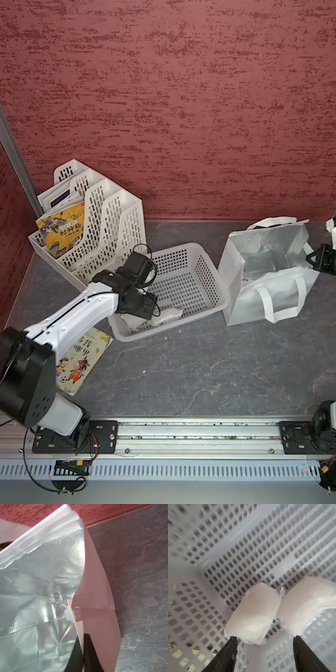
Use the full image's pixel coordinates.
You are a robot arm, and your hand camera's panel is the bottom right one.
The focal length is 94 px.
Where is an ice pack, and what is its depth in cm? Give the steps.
Pixel: (254, 611)
Endpoints: (238, 606), (273, 619)
Apparent span = √((273 − 238)² + (619 − 606)²) = 37 px
Actual span ≈ 5.9 cm
Depth = focal length × actual span / apparent span = 94 × 5.9 / 37 = 15.0 cm
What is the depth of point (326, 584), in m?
0.132
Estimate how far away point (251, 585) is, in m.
0.181
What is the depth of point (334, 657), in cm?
11.8
